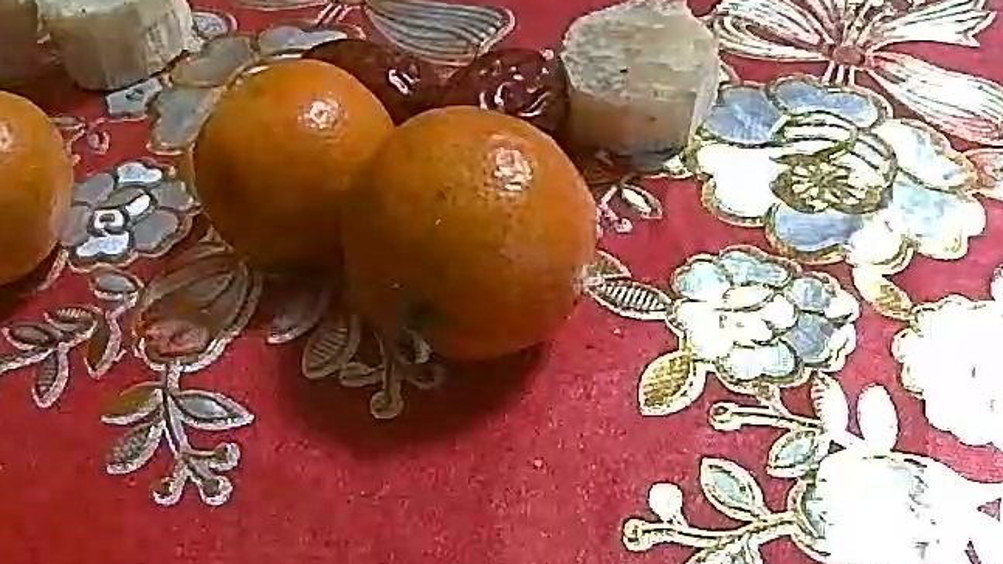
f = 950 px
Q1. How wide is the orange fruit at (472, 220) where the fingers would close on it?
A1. 3.2 cm.

